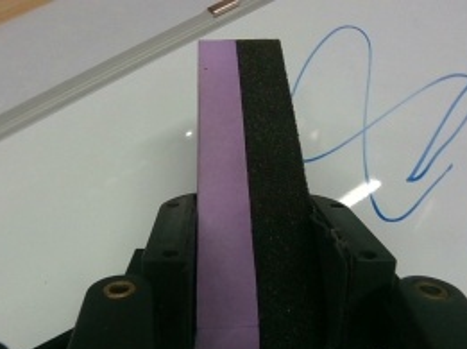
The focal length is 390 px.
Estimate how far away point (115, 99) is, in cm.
19.8
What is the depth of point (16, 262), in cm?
15.6
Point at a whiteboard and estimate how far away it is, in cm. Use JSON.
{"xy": [444, 104], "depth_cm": 17.1}
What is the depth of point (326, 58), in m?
0.196
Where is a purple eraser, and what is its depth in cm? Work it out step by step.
Pixel: (226, 278)
Edges: (199, 220), (249, 220)
Size in the image = 249 - 199 = 50 px
Physical size ~ 1.1 cm
Depth = focal length * physical size / size in the image = 390 * 1.1 / 50 = 8.6 cm
